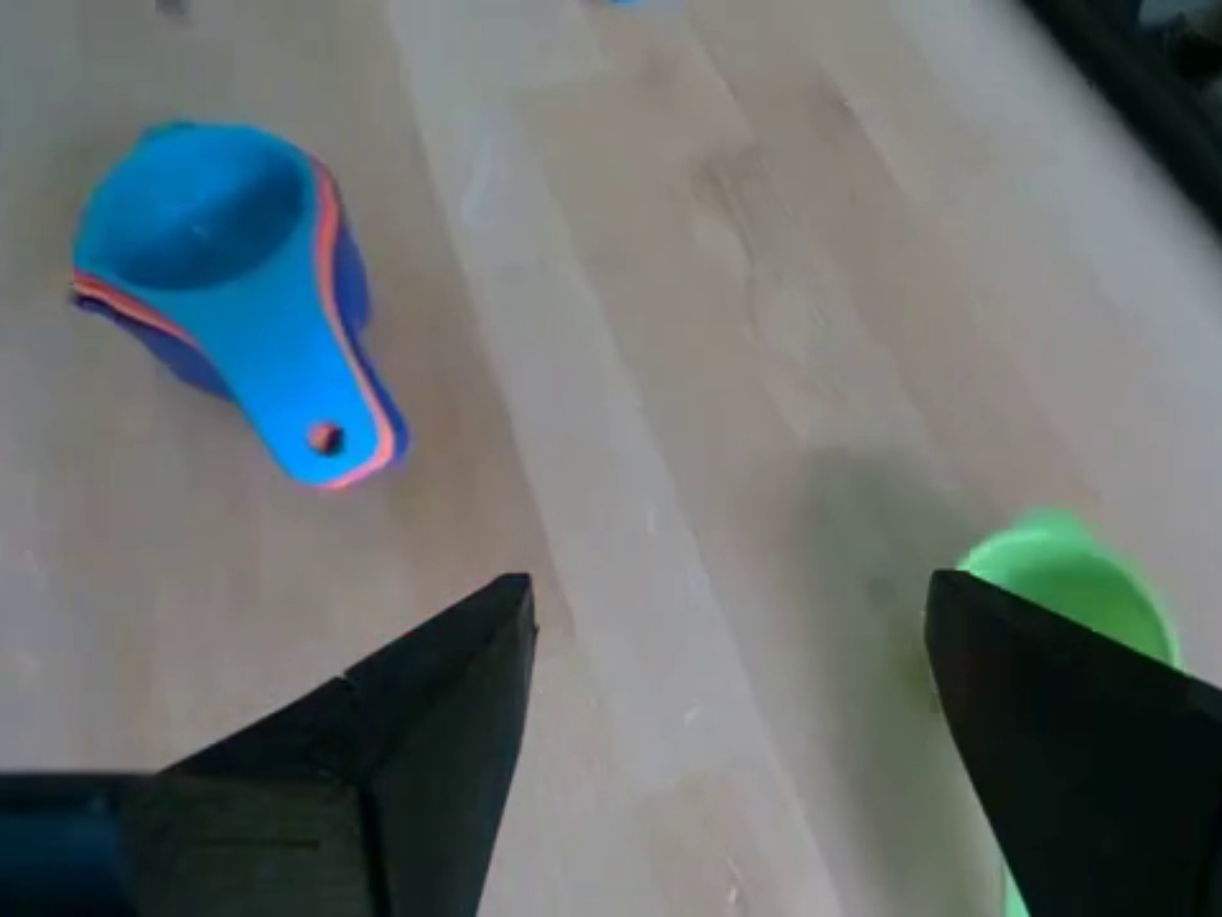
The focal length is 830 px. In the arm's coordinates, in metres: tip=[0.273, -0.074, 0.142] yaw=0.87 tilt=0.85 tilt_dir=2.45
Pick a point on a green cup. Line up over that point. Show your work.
Green cup: at (1065, 592)
Spot straight below the gripper: (690, 770)
Gap right in the image ≈ 0.112 m
Gap up in the image ≈ 0.047 m
Image right, in the arm's axes = (cos(yaw), sin(yaw)) = (cos(0.87), sin(0.87)) = (0.645, 0.764)
Image up, in the arm's axes = (-sin(yaw), cos(yaw)) = (-0.764, 0.645)
Move = gap right × image right + gap up × image up = 0.112 × (0.645, 0.764) + 0.047 × (-0.764, 0.645) = (0.036, 0.116) m
New position = tip + move = (0.273, -0.074) + (0.036, 0.116) = (0.309, 0.042) m
Length of the move = √(0.036² + 0.116²) = 0.121 m
Lined up already (within 0.02 m)? 0.121 ≥ 0.02, so no
